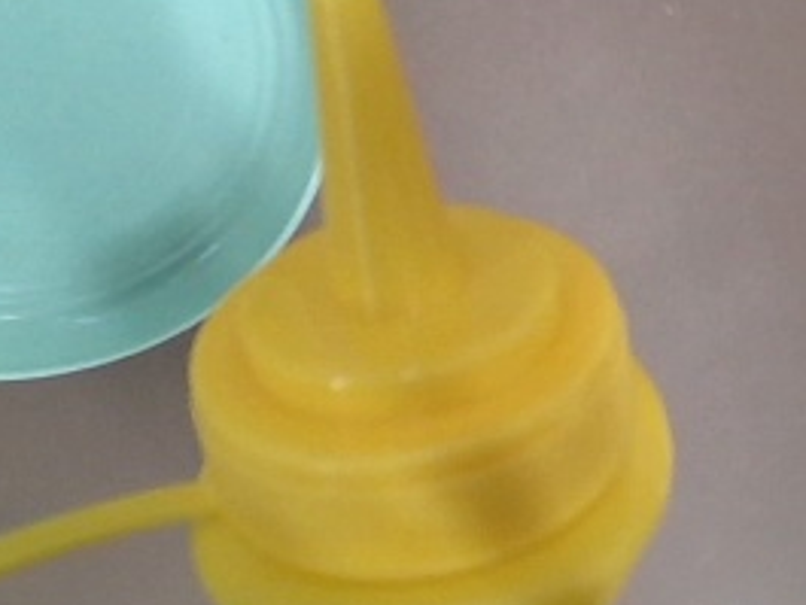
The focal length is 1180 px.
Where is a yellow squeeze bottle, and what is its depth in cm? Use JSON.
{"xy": [430, 414], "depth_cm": 11.0}
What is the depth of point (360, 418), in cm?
10.9
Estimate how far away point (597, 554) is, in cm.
11.4
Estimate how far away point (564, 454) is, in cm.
11.2
